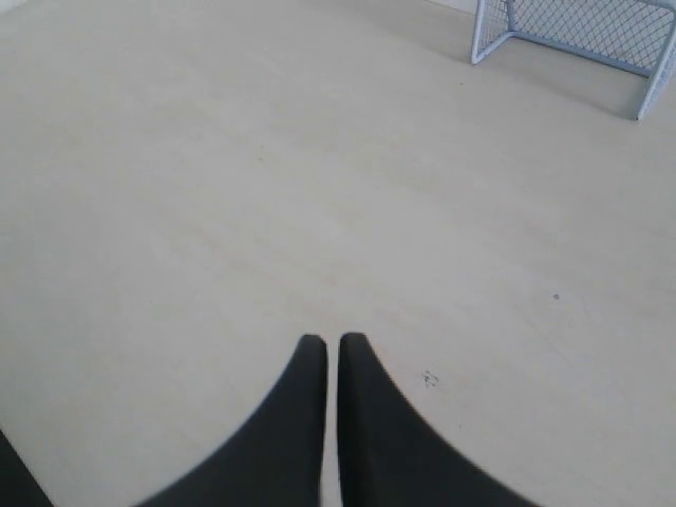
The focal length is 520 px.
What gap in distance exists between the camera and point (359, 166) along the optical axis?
0.534 metres

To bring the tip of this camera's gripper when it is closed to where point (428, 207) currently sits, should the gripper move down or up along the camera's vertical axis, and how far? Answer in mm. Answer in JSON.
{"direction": "up", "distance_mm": 54}

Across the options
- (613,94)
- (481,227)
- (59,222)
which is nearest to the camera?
(481,227)

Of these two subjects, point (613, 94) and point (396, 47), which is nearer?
point (613, 94)

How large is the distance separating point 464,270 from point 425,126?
7.75 inches

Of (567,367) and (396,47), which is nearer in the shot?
(567,367)

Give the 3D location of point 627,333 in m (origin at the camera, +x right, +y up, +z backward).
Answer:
(0.216, -0.076, -0.390)

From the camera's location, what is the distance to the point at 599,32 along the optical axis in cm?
59.9

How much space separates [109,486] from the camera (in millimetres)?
347

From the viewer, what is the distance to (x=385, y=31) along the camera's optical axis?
0.709 meters

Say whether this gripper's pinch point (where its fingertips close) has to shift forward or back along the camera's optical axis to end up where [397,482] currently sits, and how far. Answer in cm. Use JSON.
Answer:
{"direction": "back", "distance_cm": 5.7}

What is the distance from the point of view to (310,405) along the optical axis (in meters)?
0.085

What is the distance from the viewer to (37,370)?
40.8 cm

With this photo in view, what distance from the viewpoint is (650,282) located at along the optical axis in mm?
417

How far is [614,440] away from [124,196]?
47.1cm

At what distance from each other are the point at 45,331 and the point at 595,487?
0.419 metres

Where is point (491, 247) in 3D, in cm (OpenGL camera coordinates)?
(13.5, -1.4, -45.2)

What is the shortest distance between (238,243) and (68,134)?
11.21 inches

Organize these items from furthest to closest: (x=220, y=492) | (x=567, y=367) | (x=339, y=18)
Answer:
(x=339, y=18)
(x=567, y=367)
(x=220, y=492)

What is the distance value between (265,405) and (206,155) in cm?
50.7

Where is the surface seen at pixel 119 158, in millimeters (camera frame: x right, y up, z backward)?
(-236, 79, -572)

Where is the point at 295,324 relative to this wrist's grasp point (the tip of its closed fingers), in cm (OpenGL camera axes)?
(-3.2, -4.3, -29.6)

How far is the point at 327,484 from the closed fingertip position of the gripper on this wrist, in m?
0.252

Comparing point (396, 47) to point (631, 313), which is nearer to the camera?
point (631, 313)

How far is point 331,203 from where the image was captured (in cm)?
50.2

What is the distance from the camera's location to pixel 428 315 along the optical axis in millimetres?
412

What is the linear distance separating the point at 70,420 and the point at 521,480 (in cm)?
31.2
